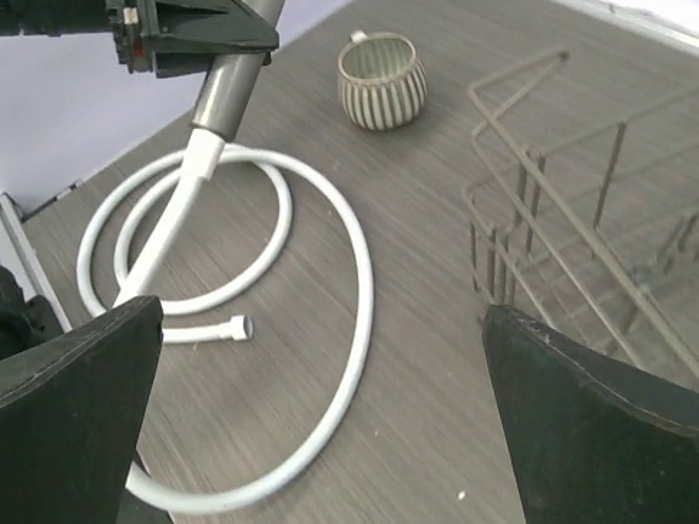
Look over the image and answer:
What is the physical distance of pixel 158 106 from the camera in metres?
0.797

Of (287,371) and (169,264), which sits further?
(169,264)

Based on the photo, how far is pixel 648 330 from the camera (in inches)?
18.01

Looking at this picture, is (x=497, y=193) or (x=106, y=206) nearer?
(x=497, y=193)

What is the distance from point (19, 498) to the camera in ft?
0.270

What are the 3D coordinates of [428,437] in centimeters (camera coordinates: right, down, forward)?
(6.2, 13.8, 44.8)

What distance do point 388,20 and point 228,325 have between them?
489mm

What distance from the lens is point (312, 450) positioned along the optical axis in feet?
1.477

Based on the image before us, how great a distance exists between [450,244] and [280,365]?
0.197 m

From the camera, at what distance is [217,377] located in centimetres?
51.7

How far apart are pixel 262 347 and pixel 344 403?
10.1 cm

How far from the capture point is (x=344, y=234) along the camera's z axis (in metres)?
0.576

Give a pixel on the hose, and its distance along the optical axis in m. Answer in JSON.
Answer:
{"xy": [364, 292], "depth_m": 0.524}

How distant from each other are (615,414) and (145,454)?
1.588 ft

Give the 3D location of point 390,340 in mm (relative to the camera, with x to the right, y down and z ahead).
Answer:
(36, 69, 500)

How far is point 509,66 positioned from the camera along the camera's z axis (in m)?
0.663

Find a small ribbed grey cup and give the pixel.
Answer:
(381,80)

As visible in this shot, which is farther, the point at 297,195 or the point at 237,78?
the point at 297,195

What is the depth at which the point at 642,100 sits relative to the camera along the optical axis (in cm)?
59.0
